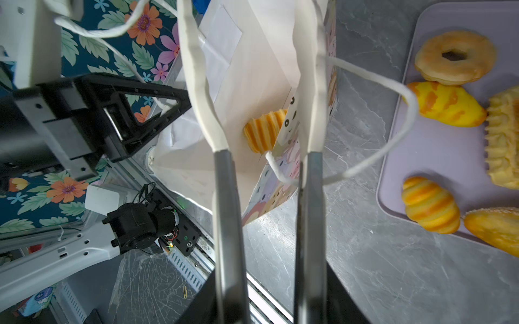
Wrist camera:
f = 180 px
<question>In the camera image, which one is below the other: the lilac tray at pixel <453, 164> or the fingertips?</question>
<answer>the fingertips</answer>
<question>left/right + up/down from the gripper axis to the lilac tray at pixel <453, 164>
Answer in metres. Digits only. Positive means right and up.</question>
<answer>0.322, -0.069</answer>
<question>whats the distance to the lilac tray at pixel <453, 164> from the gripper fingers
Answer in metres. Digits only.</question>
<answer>0.393</answer>
